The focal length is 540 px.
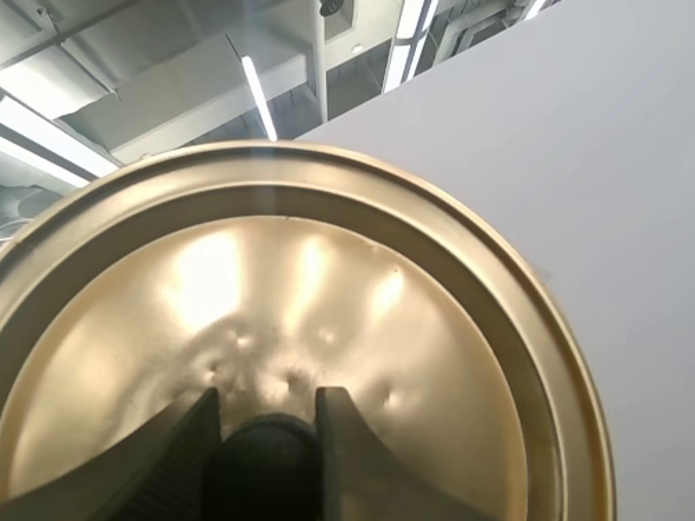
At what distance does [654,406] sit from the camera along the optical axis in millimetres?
374

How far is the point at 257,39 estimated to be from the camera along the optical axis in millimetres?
3017

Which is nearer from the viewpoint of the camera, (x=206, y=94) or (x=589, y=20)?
(x=589, y=20)

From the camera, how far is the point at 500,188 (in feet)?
1.24

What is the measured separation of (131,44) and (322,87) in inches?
75.25

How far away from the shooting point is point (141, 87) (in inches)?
115.39

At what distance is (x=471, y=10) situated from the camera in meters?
4.40

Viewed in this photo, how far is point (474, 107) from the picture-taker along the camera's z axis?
0.38 m

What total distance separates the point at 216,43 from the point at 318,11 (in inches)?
23.65

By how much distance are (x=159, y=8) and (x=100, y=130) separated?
141.2 centimetres

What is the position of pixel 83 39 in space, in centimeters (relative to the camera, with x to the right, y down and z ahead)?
(-97.4, -81.7, 194.5)

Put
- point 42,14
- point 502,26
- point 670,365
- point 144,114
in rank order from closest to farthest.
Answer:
point 670,365, point 42,14, point 144,114, point 502,26

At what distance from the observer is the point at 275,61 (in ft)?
11.08

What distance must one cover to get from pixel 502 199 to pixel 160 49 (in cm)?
225.1

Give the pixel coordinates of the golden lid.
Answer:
(290, 278)

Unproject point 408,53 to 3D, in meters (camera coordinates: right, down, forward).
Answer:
(0.348, -1.195, 3.129)

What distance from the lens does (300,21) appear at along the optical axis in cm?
306.4

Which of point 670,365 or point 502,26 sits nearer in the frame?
point 670,365
